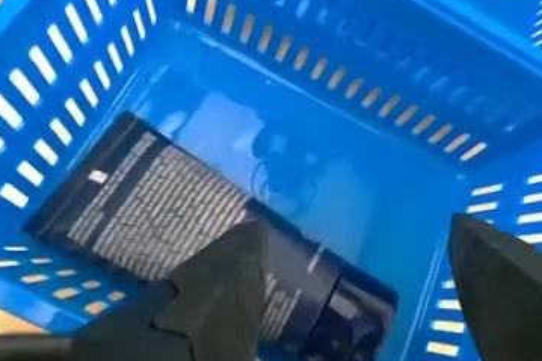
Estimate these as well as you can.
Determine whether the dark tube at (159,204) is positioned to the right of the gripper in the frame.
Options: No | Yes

No

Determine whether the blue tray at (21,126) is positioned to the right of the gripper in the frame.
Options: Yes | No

No

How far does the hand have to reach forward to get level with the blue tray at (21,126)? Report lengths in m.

0.016 meters

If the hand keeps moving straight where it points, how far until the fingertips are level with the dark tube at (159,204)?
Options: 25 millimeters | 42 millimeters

25 millimeters

